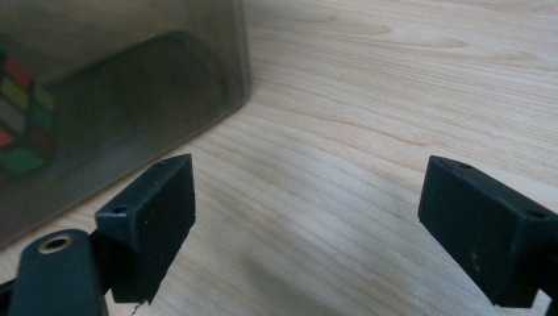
pixel column 388, row 277 observed depth (millimeters): 108
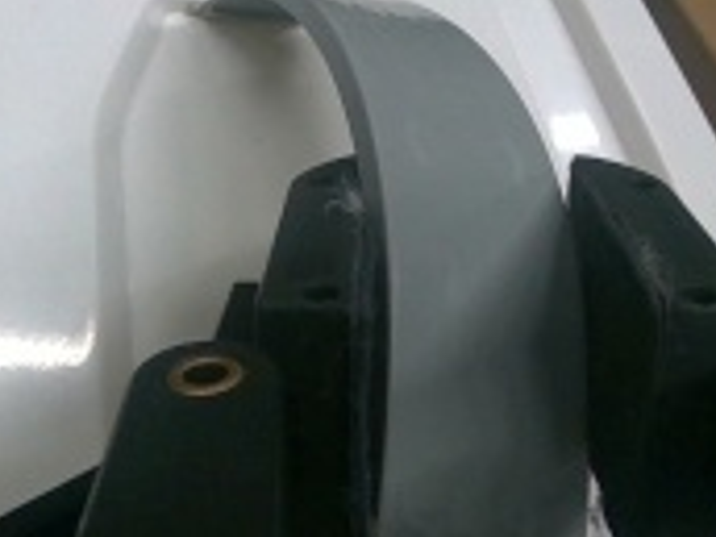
pixel column 101, row 534 observed depth (millimeters): 56
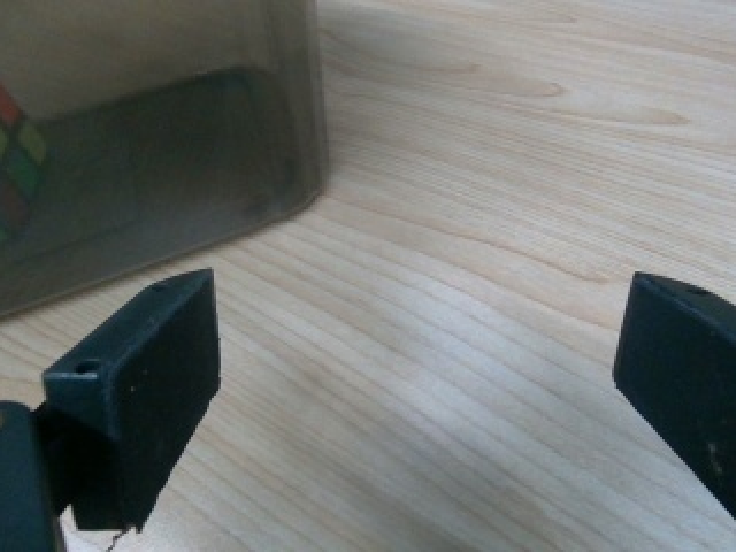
pixel column 33, row 297 observed depth (millimeters): 168
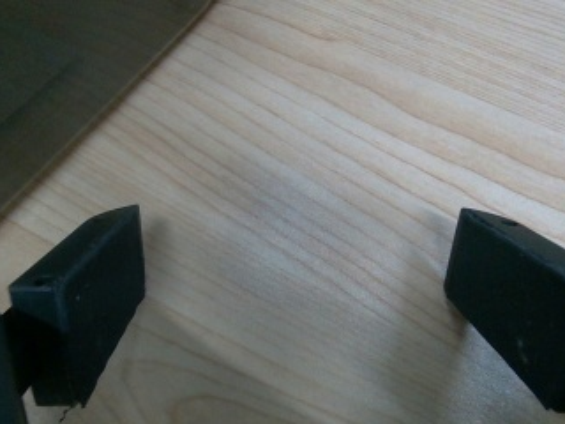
pixel column 253, row 90 observed depth (millimeters): 132
